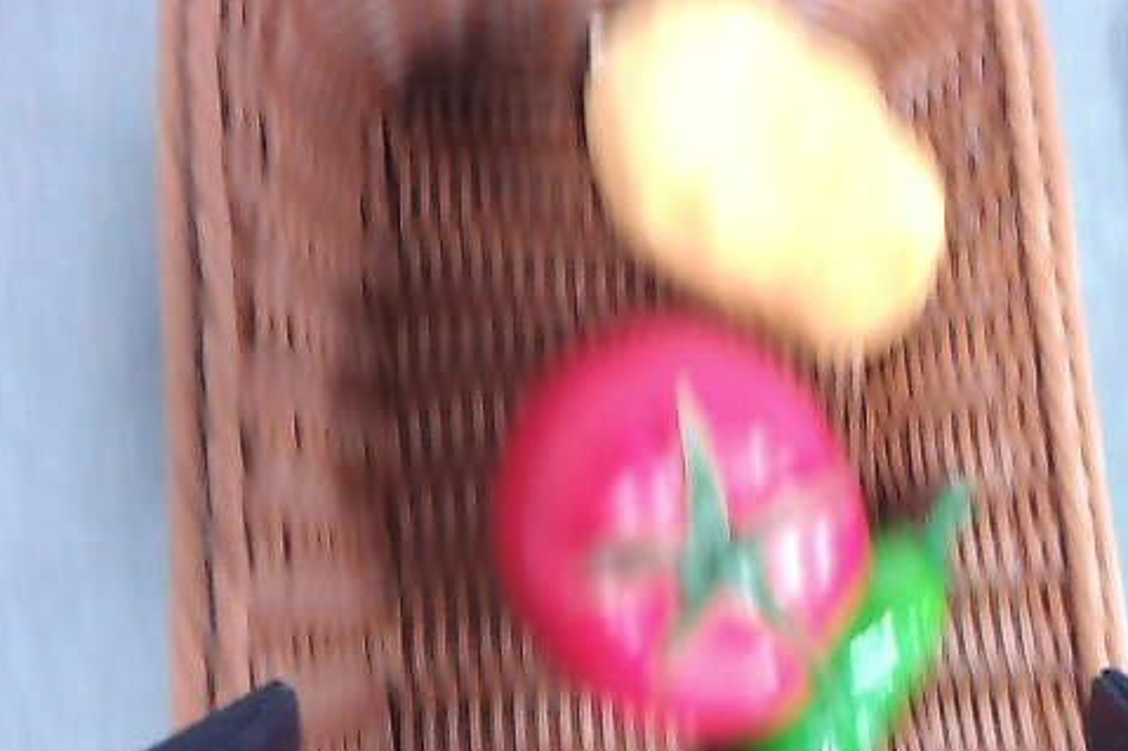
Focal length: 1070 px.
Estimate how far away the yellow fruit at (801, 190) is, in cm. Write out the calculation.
True size ≈ 9.8 cm
Endpoints: (591, 43), (931, 281)
Size in pixels = √((931 - 591)² + (281 - 43)²) = 415 px
Distance = focal length · true size / size in pixels = 1070 · 9.8 / 415 = 25.3 cm
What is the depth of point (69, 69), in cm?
27.6
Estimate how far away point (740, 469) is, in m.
0.213
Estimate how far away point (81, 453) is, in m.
0.262
